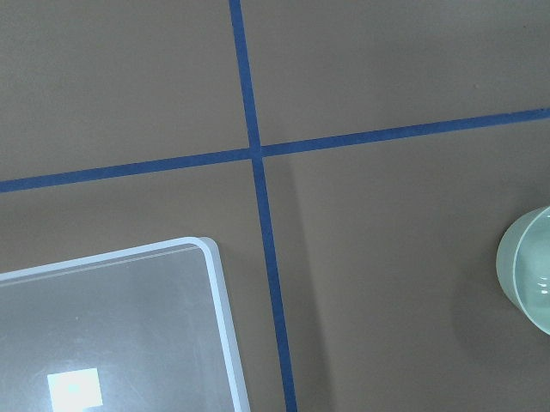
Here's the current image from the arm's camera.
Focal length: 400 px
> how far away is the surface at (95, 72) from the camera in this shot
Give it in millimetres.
336 mm
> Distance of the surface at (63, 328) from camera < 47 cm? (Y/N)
Y
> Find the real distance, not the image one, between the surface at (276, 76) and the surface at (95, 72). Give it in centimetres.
15.2 cm
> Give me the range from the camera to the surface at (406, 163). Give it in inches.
13.8 in
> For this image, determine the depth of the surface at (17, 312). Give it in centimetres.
34.2 cm
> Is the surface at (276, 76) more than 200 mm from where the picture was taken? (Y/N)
Y
